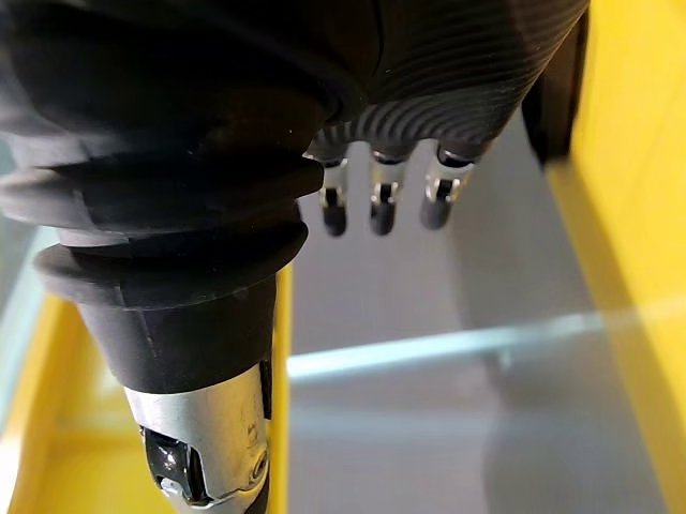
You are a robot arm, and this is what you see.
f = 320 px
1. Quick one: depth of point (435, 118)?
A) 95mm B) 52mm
A
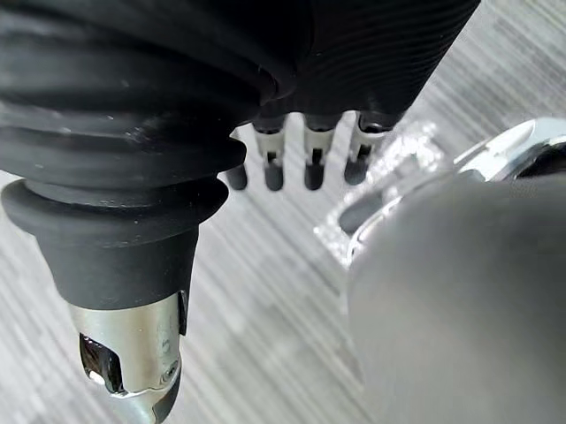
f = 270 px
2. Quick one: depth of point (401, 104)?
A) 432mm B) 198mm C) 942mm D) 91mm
D
